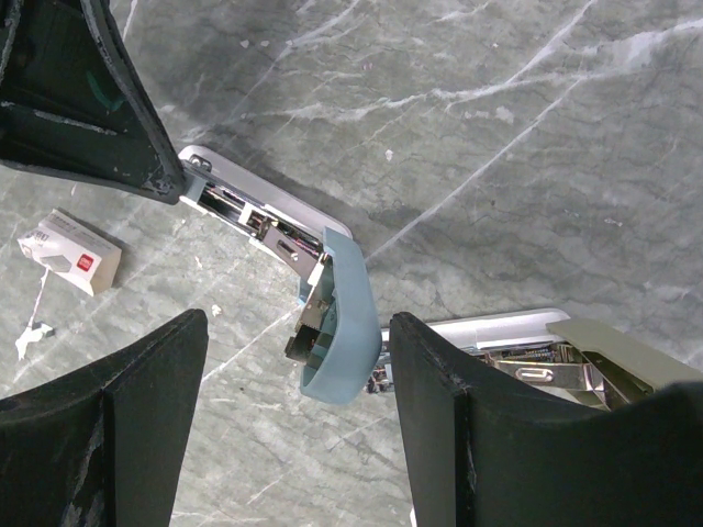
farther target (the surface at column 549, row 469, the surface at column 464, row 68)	The surface at column 464, row 68.
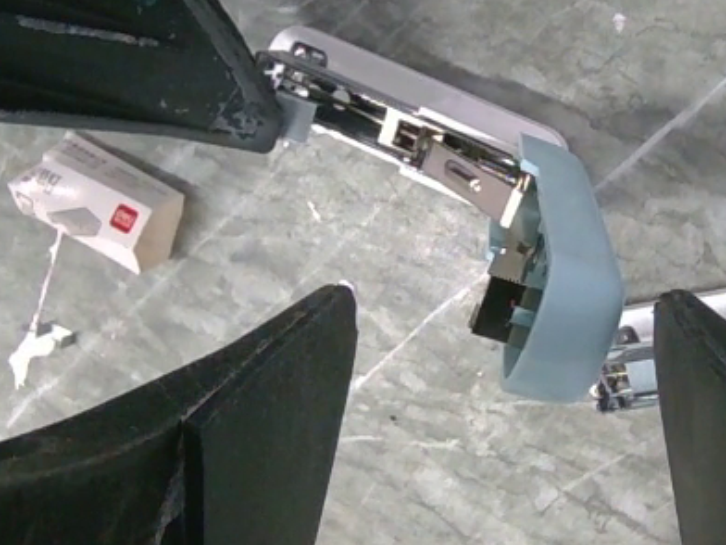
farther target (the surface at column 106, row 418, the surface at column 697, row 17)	The surface at column 697, row 17.
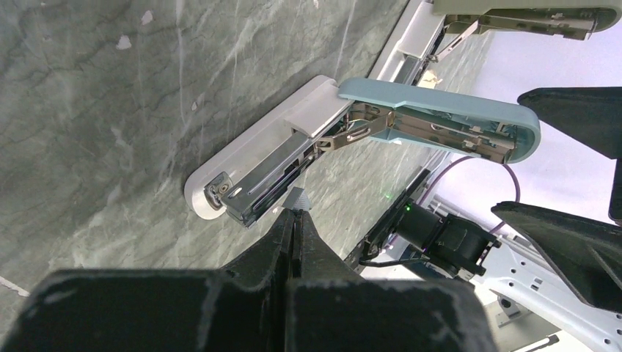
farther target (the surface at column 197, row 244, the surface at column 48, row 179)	The surface at column 197, row 244.
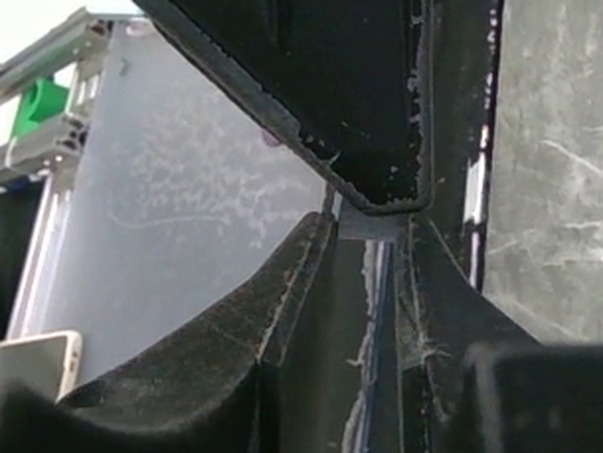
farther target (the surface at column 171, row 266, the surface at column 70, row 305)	The surface at column 70, row 305.
